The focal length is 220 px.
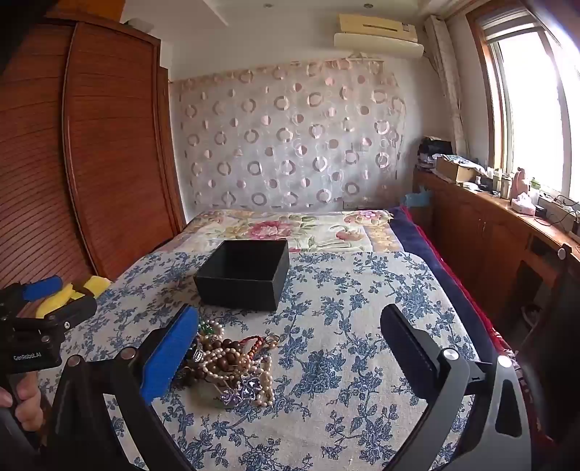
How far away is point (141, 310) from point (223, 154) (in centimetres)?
206.0

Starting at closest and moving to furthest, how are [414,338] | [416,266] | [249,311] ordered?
[414,338]
[249,311]
[416,266]

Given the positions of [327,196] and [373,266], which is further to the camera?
[327,196]

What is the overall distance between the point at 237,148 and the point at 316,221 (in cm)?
123.4

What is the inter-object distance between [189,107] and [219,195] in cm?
105.3

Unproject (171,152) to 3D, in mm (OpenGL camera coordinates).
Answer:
(-1257, 987, -2010)

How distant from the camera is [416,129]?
1750 mm

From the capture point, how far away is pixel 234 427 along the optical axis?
0.164 meters

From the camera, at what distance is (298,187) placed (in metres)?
2.169

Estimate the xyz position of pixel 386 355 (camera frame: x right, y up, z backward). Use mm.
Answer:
(119, -135, -230)

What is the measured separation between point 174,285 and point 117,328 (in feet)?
0.491

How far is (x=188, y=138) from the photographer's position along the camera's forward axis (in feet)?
6.557

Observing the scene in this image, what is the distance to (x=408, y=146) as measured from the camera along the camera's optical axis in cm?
183.1

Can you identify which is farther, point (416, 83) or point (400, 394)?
point (416, 83)

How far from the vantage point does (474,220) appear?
1.084m

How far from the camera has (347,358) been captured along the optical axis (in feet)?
0.774

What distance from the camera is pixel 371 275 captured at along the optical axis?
1.253ft

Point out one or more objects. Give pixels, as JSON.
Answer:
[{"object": "cluttered wooden cabinet", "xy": [500, 224]}]
